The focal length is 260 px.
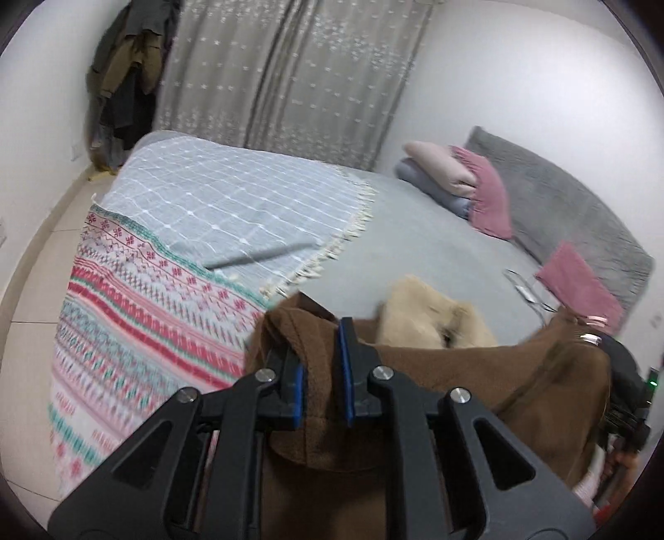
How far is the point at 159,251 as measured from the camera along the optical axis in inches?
12.71

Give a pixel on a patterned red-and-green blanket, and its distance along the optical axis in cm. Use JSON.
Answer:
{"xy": [137, 315], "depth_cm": 23.5}

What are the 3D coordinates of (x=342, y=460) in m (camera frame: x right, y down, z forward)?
(0.006, 0.075, 0.080)

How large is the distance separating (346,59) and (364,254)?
206.2 centimetres

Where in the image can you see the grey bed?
[436,241]

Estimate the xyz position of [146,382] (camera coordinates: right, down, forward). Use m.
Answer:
(-0.172, 0.107, 0.183)

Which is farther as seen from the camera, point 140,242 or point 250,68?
point 250,68

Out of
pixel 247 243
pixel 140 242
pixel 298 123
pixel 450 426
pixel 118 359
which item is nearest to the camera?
pixel 450 426

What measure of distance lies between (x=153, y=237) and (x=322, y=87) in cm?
204.8

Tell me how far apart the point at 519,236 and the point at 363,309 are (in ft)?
5.19

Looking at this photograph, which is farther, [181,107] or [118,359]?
[181,107]

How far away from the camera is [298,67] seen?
1.56 metres

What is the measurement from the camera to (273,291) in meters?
0.36

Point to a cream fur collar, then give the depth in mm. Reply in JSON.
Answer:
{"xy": [431, 315], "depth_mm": 379}

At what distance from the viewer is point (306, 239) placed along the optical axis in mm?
507

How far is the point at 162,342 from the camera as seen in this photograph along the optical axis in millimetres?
229

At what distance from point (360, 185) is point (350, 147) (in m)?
1.45

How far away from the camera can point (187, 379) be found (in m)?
0.21

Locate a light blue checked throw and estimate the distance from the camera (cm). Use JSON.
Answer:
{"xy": [224, 204], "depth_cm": 51.8}

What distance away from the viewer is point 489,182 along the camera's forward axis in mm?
1264

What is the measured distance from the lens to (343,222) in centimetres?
63.6

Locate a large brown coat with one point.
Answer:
[477,386]
